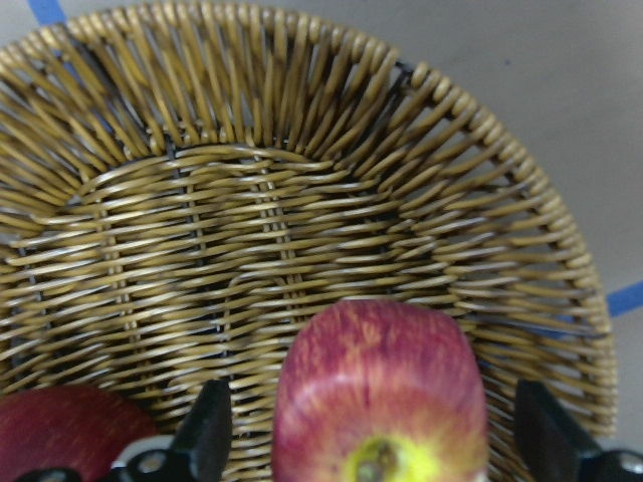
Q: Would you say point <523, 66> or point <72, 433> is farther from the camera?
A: point <523, 66>
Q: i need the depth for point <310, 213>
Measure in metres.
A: 0.163 m
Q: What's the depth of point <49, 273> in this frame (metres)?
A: 0.164 m
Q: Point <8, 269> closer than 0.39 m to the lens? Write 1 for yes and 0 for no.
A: 1
